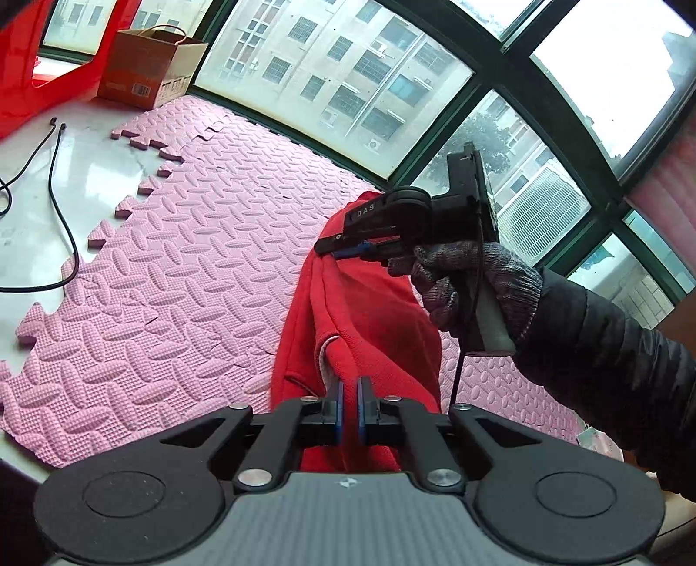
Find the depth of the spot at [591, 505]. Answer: 4.0 centimetres
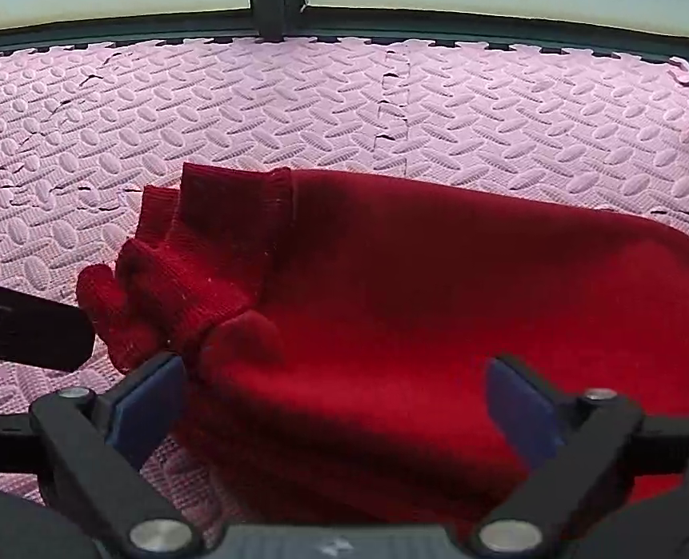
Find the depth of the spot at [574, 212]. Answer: 23.3 centimetres
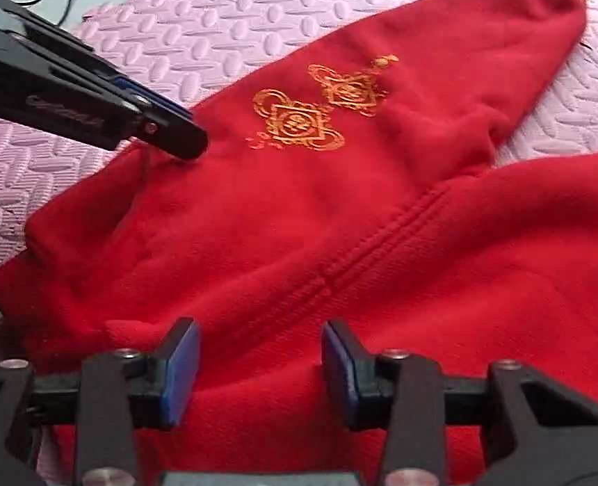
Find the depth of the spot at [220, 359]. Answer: 18.8 centimetres
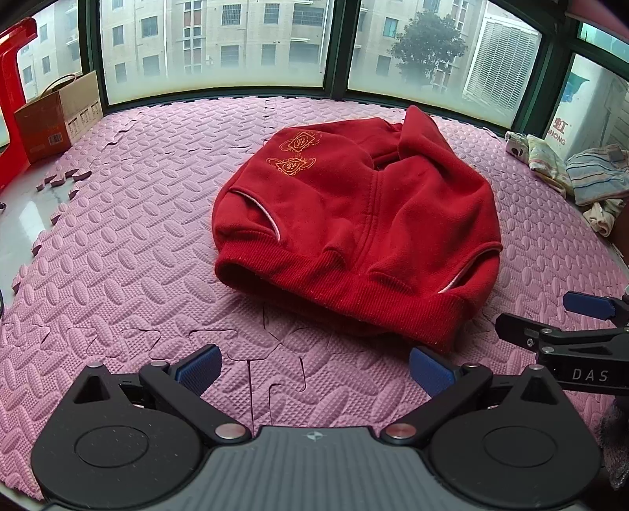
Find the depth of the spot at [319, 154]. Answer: 29.5 centimetres
